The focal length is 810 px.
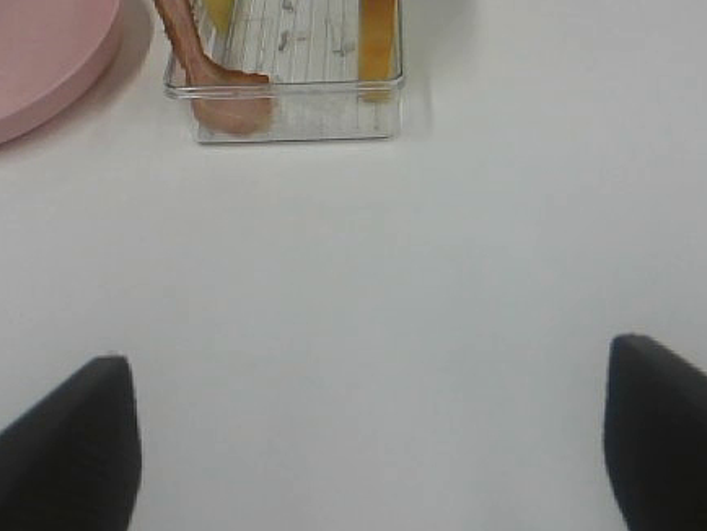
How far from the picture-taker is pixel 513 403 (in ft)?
1.225

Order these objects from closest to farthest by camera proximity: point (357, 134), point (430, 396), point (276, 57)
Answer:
1. point (430, 396)
2. point (357, 134)
3. point (276, 57)

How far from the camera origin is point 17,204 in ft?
1.513

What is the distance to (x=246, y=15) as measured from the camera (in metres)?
0.544

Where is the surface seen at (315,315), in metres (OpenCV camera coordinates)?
(-0.019, 0.024, 0.407)

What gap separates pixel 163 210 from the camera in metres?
0.451

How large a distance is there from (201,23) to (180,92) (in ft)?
0.291

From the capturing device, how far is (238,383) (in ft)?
1.275

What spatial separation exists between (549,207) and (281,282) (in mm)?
149

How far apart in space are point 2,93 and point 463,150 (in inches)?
11.32

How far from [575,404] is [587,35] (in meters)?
0.257

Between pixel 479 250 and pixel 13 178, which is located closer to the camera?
pixel 479 250

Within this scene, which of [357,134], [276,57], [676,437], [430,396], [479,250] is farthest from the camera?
[276,57]

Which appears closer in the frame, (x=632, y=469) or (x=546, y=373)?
(x=632, y=469)

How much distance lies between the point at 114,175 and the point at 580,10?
0.315 metres

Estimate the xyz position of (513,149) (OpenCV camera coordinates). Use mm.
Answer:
(92, -66, 461)

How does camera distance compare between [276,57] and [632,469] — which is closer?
[632,469]

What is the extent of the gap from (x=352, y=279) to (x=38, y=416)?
0.320m

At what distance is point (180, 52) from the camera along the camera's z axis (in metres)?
0.447

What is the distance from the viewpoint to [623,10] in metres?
0.523

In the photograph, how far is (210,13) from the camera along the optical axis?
510 millimetres

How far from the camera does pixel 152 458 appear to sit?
371 millimetres

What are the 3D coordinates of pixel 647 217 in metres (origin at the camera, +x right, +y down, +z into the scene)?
(0.154, -0.025, 0.427)
